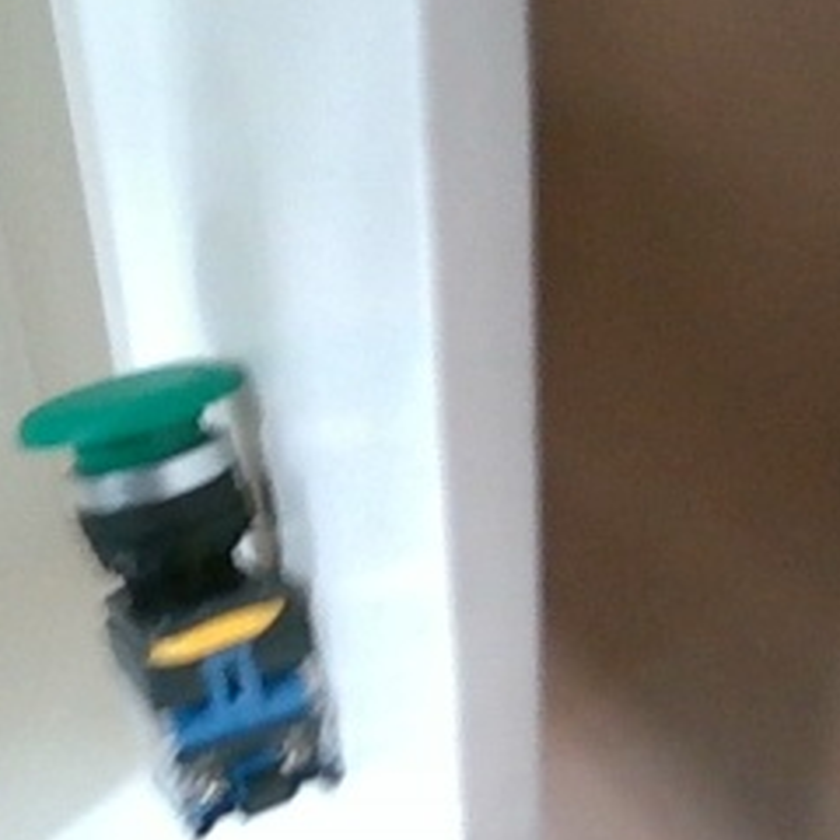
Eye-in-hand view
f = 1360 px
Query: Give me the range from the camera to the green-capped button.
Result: 0.236 m
